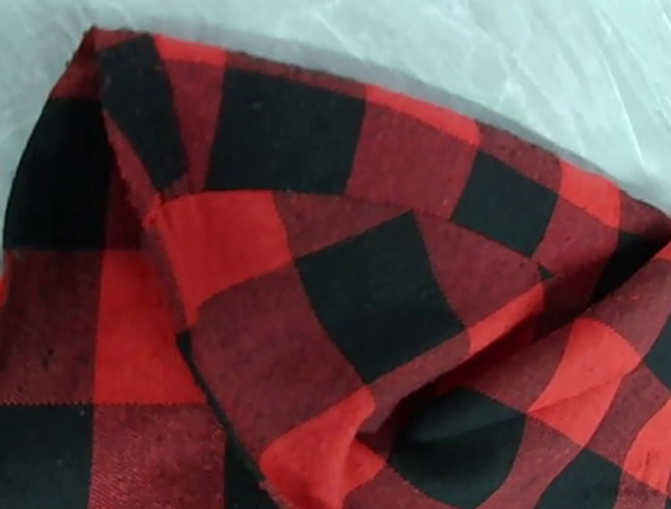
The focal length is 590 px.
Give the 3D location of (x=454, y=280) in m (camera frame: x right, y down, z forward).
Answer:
(0.034, 0.007, 0.166)

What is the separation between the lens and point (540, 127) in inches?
7.92

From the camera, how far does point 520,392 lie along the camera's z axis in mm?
168

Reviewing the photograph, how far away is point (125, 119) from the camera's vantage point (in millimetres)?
123

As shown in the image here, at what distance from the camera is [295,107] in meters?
0.14

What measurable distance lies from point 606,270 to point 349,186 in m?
0.11

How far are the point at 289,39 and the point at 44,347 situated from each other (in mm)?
107

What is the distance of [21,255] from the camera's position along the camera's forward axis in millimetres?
119

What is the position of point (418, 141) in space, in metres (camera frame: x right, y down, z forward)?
(0.022, -0.031, 0.154)

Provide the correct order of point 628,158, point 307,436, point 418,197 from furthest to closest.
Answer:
point 628,158 > point 418,197 > point 307,436

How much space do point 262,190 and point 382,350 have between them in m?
0.05

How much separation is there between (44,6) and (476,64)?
0.14 meters

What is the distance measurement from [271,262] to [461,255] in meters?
0.06

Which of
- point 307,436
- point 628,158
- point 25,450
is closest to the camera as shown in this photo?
point 25,450

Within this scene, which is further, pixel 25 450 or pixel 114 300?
pixel 114 300

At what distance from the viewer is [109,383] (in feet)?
0.43

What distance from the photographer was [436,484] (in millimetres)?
158

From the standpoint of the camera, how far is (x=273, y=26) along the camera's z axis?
0.523 feet

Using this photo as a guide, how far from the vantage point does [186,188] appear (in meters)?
0.13

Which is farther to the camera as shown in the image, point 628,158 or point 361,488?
point 628,158

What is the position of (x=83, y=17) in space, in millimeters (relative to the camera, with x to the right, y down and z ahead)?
(-68, -67, 138)

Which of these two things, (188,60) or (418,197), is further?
(418,197)

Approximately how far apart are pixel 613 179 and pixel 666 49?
3.49 inches
